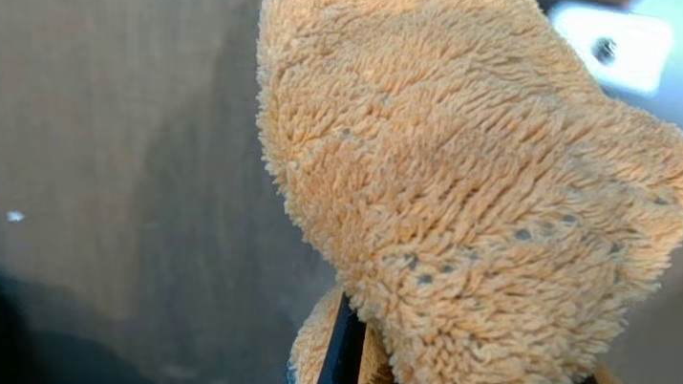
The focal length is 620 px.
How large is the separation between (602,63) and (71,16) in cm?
32.3

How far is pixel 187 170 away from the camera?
0.437 metres

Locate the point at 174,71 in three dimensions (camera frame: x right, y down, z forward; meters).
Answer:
(-0.107, -0.078, 0.412)

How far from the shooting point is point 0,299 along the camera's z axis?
1.588 ft

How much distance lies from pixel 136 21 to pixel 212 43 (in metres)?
0.049

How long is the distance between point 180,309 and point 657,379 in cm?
37.9

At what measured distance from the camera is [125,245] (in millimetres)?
466

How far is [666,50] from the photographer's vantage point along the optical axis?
23.9 centimetres

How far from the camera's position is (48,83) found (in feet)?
1.398

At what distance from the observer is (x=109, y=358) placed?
510 mm

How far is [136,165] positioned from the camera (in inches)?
17.34

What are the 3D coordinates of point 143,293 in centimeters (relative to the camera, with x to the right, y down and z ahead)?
(-15.1, 7.9, 48.1)

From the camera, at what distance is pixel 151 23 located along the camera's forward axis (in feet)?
1.320

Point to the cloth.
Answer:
[459, 174]

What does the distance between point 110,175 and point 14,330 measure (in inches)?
6.78
